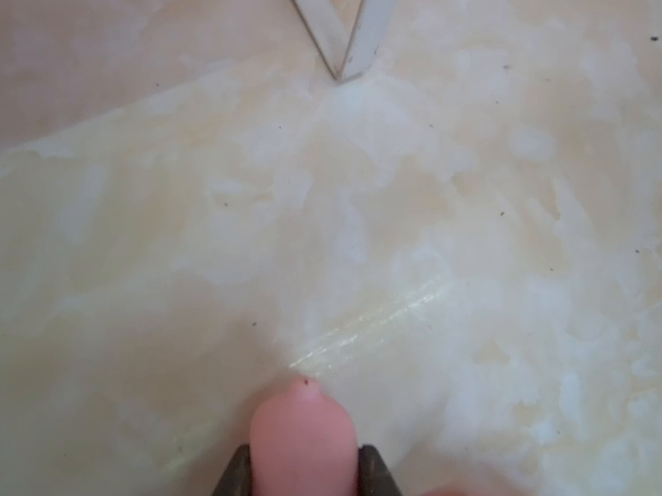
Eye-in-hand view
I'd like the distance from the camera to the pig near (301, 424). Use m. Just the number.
0.091

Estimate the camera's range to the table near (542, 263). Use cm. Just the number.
13.6

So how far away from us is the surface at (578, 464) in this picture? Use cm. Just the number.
12.3

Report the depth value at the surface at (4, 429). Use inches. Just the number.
3.8

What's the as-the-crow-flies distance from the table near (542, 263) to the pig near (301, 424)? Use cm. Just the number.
9.6

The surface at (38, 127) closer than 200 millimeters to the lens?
Yes

